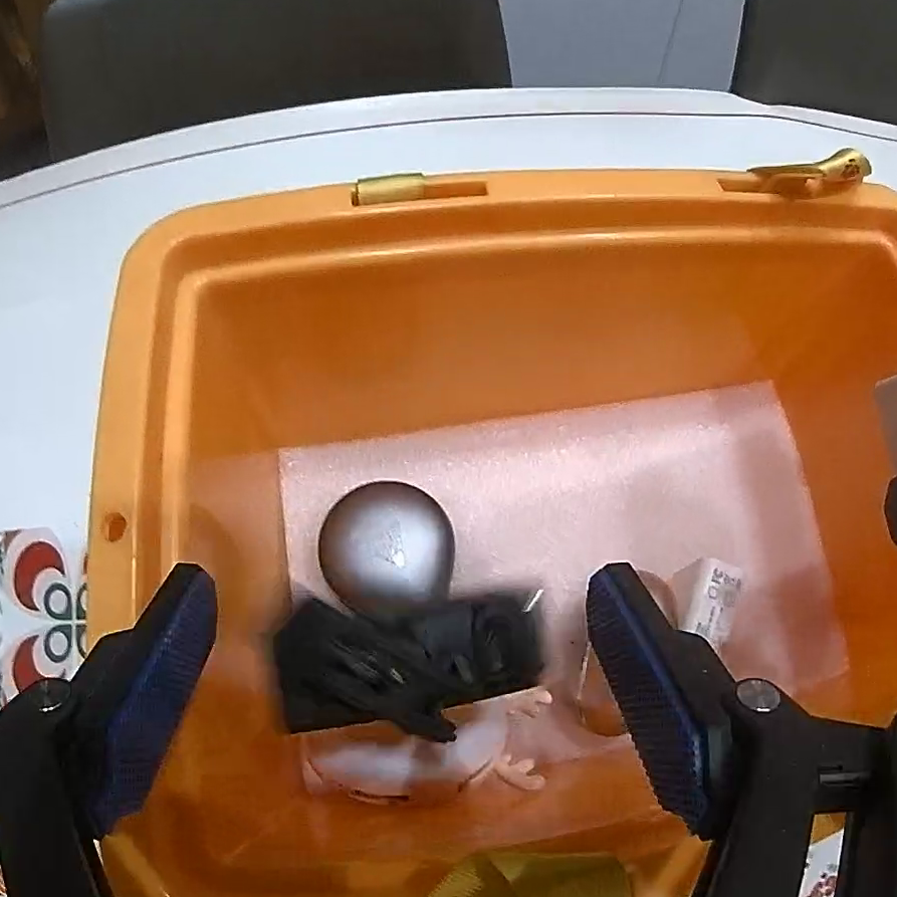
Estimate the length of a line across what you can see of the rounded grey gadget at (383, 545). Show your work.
True size ≈ 5.3 cm
Edge pixels: (318, 557), (453, 534)
Apparent size = √((453 - 318)² + (557 - 534)²) = 137 px
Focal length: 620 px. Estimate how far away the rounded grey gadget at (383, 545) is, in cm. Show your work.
Depth = focal length · true size / apparent size = 620 · 5.3 / 137 = 24.0 cm
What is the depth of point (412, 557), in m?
0.231
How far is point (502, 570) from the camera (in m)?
0.254
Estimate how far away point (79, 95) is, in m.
0.393
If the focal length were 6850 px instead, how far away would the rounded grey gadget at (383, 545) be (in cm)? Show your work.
Depth = focal length · true size / apparent size = 6850 · 5.3 / 137 = 265.0 cm
